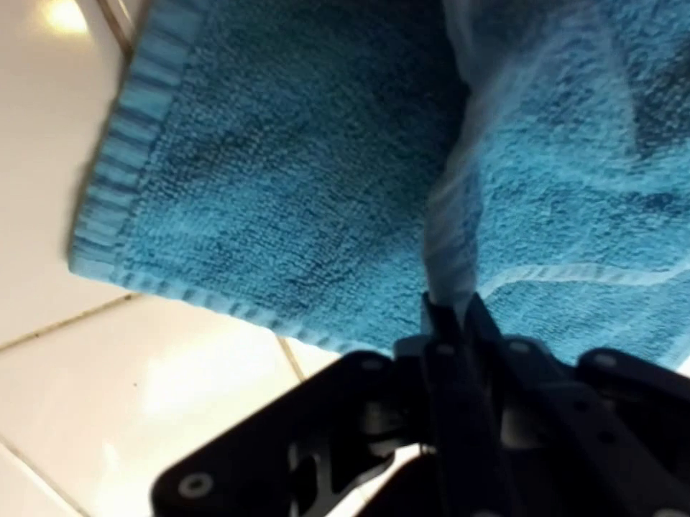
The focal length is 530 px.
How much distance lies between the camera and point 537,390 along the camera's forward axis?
0.103 m

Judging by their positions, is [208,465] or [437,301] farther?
[437,301]

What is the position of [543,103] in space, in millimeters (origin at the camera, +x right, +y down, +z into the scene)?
(60, -47, 160)

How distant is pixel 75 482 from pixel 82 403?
1.80 inches

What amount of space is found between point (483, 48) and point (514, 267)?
8.1cm

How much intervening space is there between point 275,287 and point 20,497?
0.470 ft

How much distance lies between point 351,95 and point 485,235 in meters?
0.067

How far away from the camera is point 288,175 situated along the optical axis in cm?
17.4

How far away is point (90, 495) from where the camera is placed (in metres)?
0.231

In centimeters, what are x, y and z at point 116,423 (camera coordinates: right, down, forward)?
(-9.2, 6.6, 21.3)

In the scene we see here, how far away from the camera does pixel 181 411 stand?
218 millimetres

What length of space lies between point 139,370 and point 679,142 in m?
0.207

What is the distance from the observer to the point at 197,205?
6.74 inches

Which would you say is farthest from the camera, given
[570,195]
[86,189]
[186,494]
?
[570,195]

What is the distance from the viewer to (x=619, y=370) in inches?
4.51

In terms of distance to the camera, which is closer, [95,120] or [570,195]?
[95,120]

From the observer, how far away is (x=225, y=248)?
182mm

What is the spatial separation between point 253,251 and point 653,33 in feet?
0.480

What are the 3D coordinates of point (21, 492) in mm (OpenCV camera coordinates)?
(-133, 97, 221)

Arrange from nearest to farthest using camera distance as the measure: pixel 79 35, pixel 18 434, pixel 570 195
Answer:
1. pixel 79 35
2. pixel 570 195
3. pixel 18 434

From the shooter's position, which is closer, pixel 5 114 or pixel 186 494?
pixel 186 494

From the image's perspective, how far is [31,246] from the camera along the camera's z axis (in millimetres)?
168

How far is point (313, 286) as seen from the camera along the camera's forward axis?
7.76 inches
